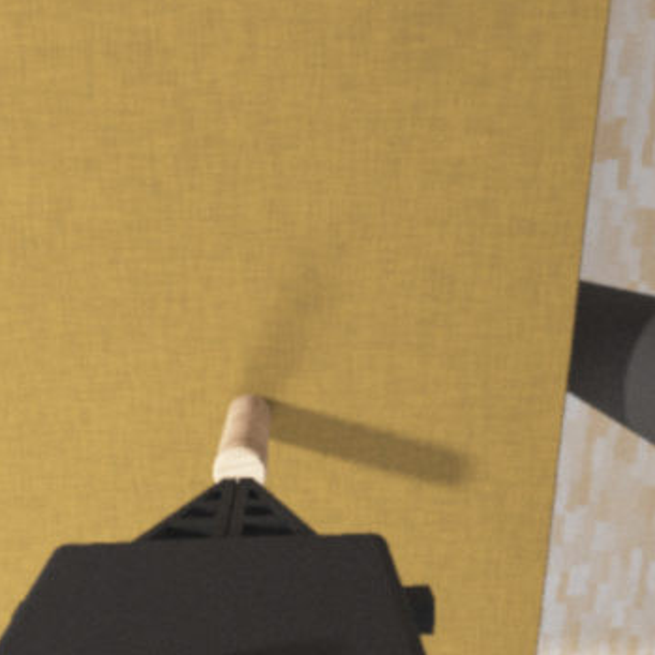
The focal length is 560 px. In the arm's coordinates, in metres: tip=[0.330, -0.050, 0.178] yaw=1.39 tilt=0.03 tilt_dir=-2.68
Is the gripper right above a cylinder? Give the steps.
Cylinder: at (244, 440)
Where the gripper would land: (256, 375)
Offset right in the image ≈ -0.003 m
Offset up in the image ≈ -0.010 m
Image right, in the arm's axes = (cos(yaw), sin(yaw)) = (cos(1.39), sin(1.39)) = (0.180, 0.984)
Image up, in the arm's axes = (-sin(yaw), cos(yaw)) = (-0.984, 0.180)
Move = offset right × image right + offset up × image up = -0.003 × (0.180, 0.984) + (-0.010) × (-0.984, 0.180) = (0.009, -0.005) m
New position = tip + move = (0.330, -0.050) + (0.009, -0.005) = (0.339, -0.055) m
Distance to move = √(0.009² + (-0.005)²) = 0.010 m
Lined up (within 0.02 m)? 0.010 < 0.02, so yes
